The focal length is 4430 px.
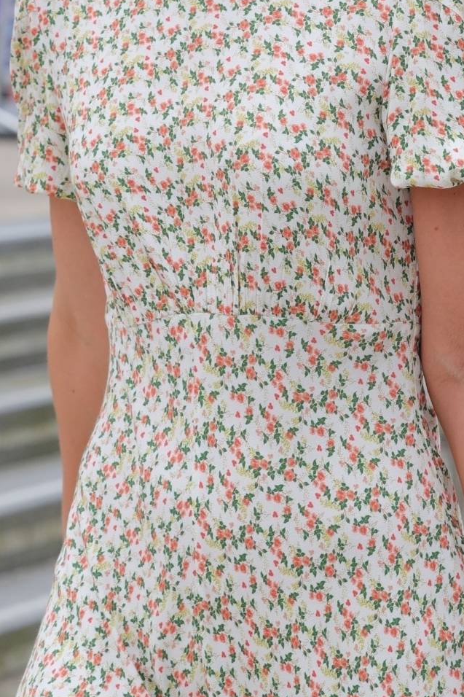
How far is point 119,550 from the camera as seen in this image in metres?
3.67

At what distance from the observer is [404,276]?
3595 mm

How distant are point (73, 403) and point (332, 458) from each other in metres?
0.57

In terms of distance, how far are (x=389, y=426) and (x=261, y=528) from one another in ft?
0.43

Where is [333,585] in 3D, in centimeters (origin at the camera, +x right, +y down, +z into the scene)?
(8, 19, 356)

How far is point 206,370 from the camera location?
361 centimetres

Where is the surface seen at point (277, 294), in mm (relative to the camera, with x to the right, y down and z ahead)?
(37, -44, 3559)

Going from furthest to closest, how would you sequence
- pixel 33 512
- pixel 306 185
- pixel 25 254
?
pixel 25 254 > pixel 33 512 > pixel 306 185

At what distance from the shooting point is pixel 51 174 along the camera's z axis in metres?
3.95

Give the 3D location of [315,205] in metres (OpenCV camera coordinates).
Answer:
(0.07, -0.11, 3.51)

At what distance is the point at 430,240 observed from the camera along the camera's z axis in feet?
11.6

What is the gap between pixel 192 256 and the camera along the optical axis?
3.61 meters

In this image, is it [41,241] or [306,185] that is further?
[41,241]

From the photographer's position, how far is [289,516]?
3.56 m

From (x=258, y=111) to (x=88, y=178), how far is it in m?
0.23

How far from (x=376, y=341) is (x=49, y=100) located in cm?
50

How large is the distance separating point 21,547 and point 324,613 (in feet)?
23.0

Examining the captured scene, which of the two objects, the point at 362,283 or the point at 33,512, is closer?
the point at 362,283

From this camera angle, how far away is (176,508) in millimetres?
3609

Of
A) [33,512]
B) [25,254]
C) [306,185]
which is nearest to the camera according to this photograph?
[306,185]

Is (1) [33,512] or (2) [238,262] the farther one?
(1) [33,512]

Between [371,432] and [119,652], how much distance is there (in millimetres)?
286

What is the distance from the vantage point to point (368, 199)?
3.53m
